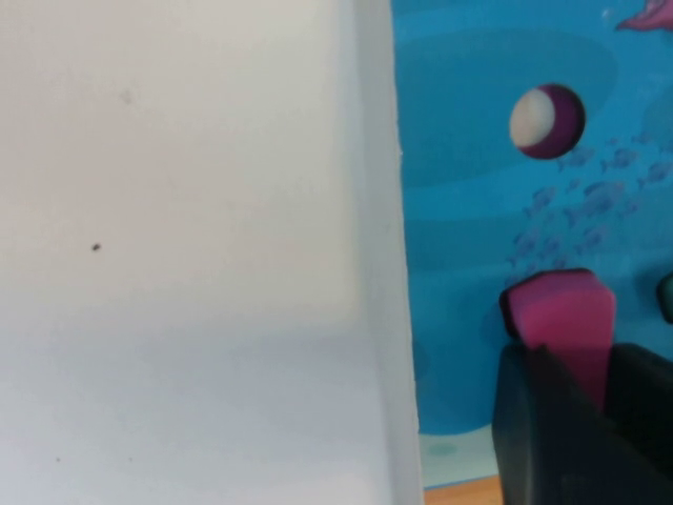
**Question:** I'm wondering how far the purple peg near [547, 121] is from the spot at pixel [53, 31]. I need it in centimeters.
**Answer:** Approx. 8.7 cm

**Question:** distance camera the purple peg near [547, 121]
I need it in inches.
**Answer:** Approx. 4.2 in

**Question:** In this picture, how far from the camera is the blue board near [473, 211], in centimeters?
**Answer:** Approx. 11.0 cm

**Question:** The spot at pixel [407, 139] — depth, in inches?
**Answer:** Approx. 4.2 in

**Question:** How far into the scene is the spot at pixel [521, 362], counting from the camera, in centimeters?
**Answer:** Approx. 10.5 cm

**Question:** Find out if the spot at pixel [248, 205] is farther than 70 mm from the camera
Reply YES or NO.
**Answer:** YES

